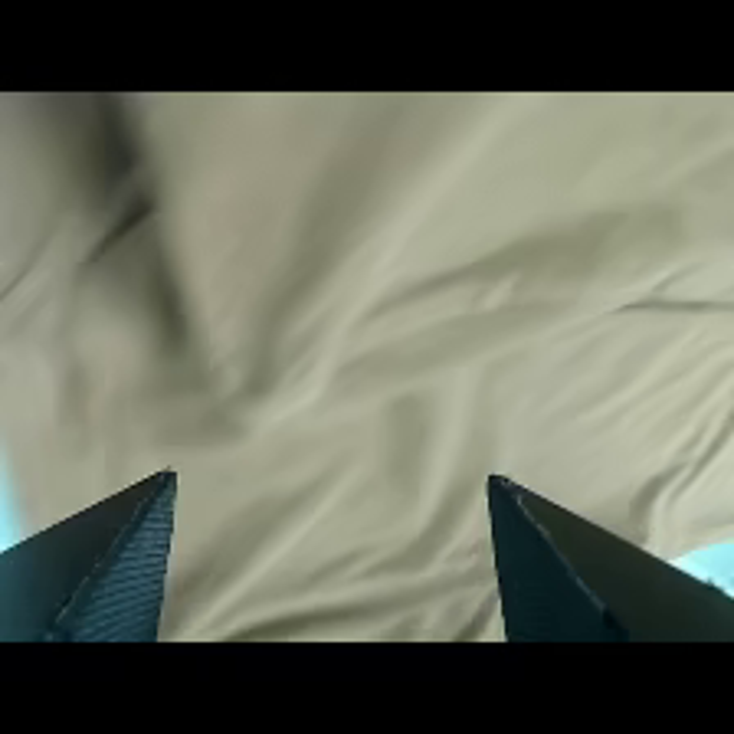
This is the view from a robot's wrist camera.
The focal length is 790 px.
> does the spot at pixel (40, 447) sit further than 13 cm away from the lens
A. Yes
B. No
A
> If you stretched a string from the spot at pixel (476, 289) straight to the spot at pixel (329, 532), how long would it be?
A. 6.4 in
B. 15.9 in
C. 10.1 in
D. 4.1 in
D
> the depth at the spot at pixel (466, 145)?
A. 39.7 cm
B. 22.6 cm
B
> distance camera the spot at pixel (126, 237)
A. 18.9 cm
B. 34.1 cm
A
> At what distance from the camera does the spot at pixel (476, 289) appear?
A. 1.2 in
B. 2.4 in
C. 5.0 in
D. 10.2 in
D
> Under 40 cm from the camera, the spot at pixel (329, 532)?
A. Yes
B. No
A
